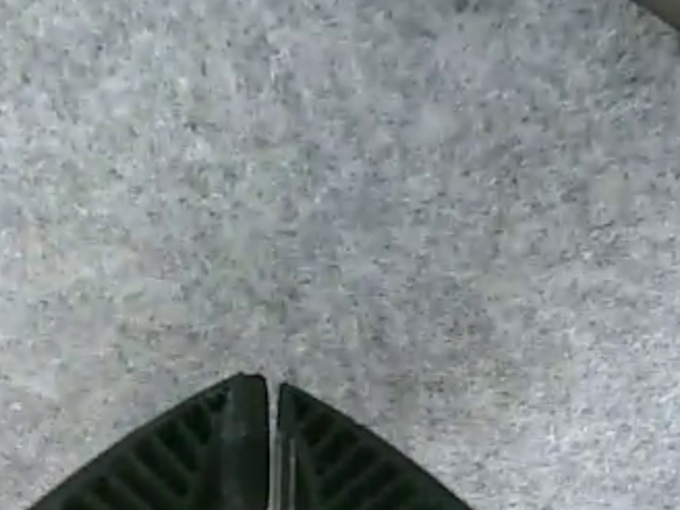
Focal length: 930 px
How far away does point (x=253, y=417) sit from the point where this was shot in centimeters? No need to be exact.
=> The range from the camera to point (x=253, y=417) is 13 centimetres.
point (x=137, y=100) further from lens than point (x=150, y=392)
True or false?
=> False.
Can you see whether point (x=195, y=135) or point (x=61, y=401) is farther from the camera?
=> Out of point (x=195, y=135) and point (x=61, y=401), the one further from the camera is point (x=61, y=401).
Can you tell how far point (x=608, y=336) is from the camera in centimeters? No need to be exact.
=> The photo places point (x=608, y=336) at a depth of 20 centimetres.
